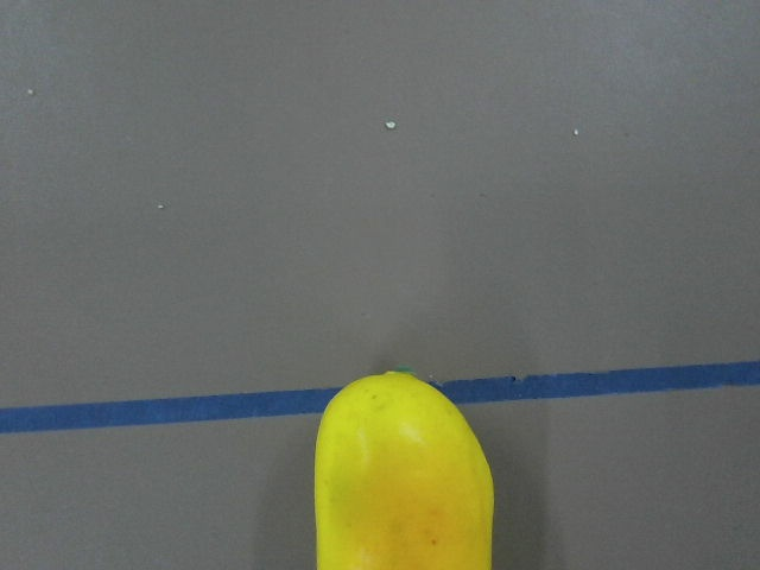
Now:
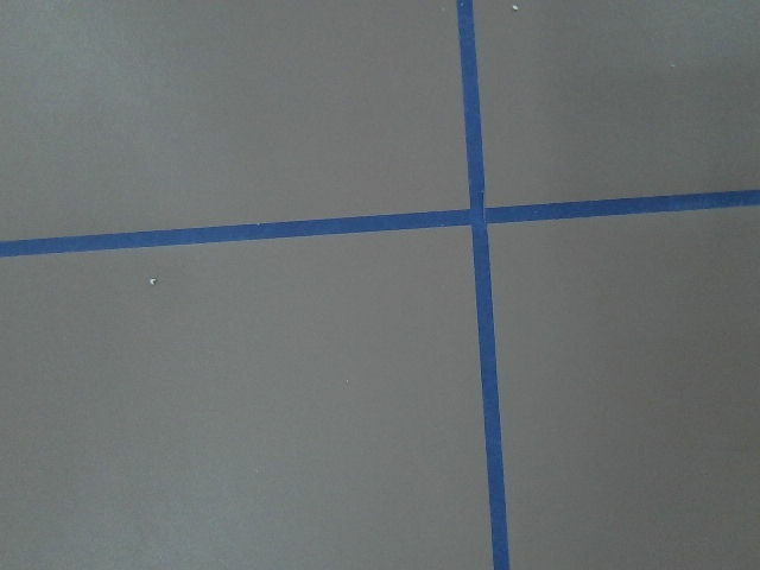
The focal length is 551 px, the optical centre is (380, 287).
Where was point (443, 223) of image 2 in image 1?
out of view
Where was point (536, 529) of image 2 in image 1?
out of view
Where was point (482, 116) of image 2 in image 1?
out of view
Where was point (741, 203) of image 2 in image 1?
[257, 409]
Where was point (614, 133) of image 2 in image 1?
[74, 302]
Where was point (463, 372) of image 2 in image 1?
out of view
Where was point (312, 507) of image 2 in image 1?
out of view
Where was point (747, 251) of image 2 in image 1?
[265, 483]
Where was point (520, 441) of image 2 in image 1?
out of view
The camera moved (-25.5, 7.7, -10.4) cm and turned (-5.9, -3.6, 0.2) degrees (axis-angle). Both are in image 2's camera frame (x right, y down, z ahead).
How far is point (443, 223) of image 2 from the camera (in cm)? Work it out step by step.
Same point in image 1: out of view, so can't triangulate
Depth by eye: about 34.4 cm
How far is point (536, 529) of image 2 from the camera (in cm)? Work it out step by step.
Same point in image 1: out of view, so can't triangulate
Depth by eye: about 34.4 cm
